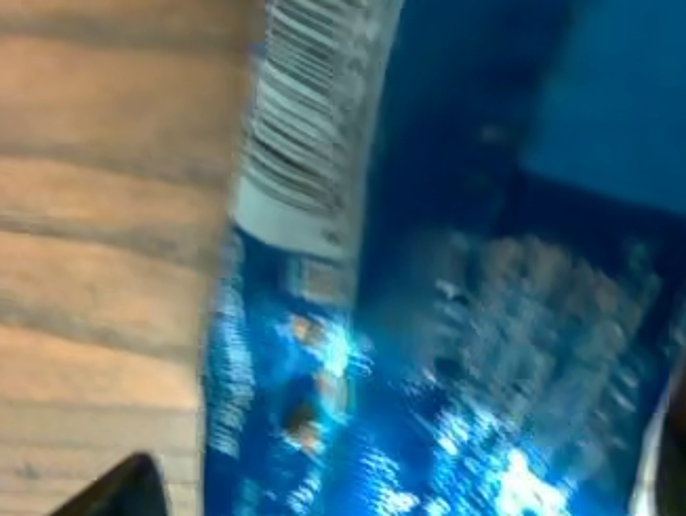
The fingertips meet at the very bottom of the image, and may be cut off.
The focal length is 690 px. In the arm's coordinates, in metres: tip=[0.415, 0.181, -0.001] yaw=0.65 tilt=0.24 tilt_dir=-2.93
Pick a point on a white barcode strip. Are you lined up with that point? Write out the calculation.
White barcode strip: pixel (306, 85)
Going straight down, the gripper lands at: (392, 500)
Offset right in the image ≈ -0.009 m
Offset up in the image ≈ 0.056 m
Image right, in the arm's axes = (cos(yaw), sin(yaw)) = (cos(0.65), sin(0.65)) = (0.796, 0.605)
Image up, in the arm's axes = (-sin(yaw), cos(yaw)) = (-0.605, 0.796)
Move = offset right × image right + offset up × image up = -0.009 × (0.796, 0.605) + 0.056 × (-0.605, 0.796) = (-0.041, 0.039) m
New position = tip + move = (0.415, 0.181) + (-0.041, 0.039) = (0.374, 0.220) m
Length of the move = √((-0.041)² + 0.039²) = 0.057 m
Lined up (within 0.02 m)? 0.057 ≥ 0.02, so no
